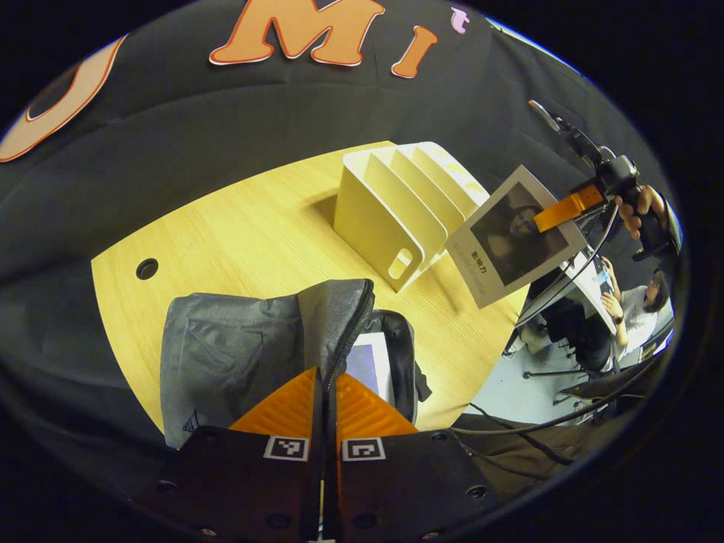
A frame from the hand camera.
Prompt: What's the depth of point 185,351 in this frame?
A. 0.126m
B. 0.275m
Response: B

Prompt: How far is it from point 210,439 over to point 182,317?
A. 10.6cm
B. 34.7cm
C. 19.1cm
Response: B

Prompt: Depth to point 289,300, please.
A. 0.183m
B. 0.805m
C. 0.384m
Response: C

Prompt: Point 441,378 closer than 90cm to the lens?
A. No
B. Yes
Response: B

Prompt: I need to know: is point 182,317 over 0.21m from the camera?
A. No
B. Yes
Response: B

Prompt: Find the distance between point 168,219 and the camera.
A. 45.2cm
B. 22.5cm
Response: A

